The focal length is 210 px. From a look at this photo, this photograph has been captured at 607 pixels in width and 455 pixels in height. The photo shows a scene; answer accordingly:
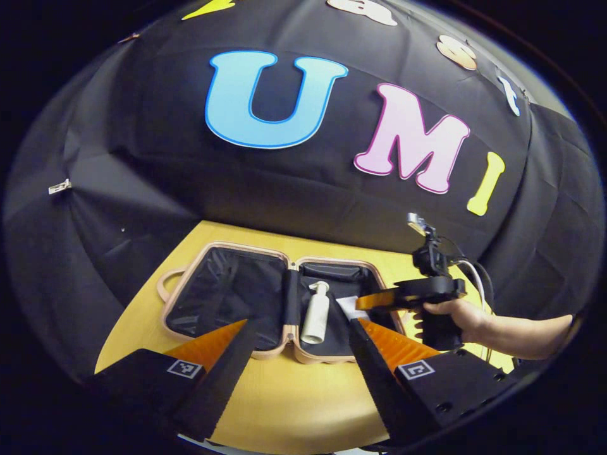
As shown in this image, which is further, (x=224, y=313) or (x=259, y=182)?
(x=259, y=182)

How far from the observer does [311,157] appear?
1.602ft

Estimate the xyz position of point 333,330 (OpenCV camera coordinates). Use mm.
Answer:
(63, 253, 387)

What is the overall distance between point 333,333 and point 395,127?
57.8 centimetres

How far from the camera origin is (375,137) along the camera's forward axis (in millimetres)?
449

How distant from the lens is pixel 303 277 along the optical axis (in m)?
0.539

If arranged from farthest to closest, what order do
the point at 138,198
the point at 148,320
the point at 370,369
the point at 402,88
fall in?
the point at 138,198, the point at 402,88, the point at 148,320, the point at 370,369

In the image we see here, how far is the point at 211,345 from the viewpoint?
3.67 inches

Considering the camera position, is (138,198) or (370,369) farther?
(138,198)

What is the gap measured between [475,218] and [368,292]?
2.068 ft

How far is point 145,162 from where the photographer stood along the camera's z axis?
447 mm

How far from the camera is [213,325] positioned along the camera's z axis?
29.7 cm

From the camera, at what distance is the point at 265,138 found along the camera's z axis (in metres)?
0.437

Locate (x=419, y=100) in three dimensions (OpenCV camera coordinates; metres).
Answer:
(0.305, -0.391, 0.374)

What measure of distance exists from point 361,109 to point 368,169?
18.7 centimetres

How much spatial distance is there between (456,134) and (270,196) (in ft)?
2.023

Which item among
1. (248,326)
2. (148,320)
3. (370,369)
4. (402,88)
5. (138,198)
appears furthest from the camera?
(138,198)

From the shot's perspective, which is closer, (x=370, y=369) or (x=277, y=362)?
(x=370, y=369)

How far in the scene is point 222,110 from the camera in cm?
37.8

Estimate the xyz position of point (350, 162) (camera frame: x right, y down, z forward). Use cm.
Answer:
(12.1, -19.2, 49.9)

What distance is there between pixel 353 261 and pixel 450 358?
507mm

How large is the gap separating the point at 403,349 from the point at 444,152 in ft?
2.046

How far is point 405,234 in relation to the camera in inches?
27.28
